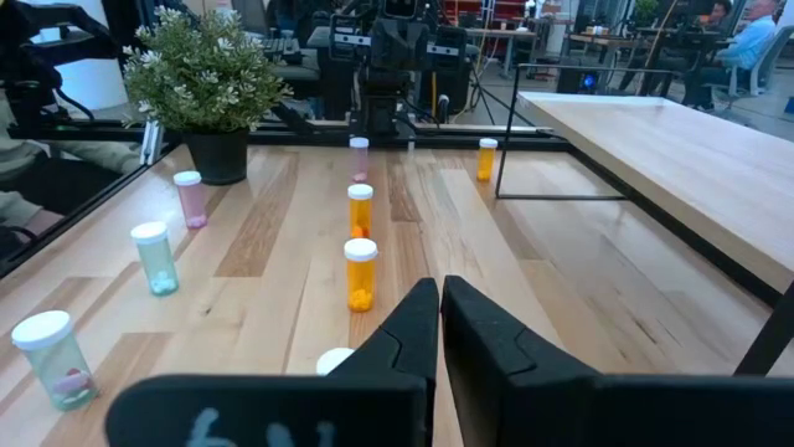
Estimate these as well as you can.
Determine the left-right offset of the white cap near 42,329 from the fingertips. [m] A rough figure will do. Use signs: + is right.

-0.22

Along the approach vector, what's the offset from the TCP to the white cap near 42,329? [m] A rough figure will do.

0.10

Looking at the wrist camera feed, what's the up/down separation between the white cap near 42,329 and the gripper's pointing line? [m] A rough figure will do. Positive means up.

-0.08

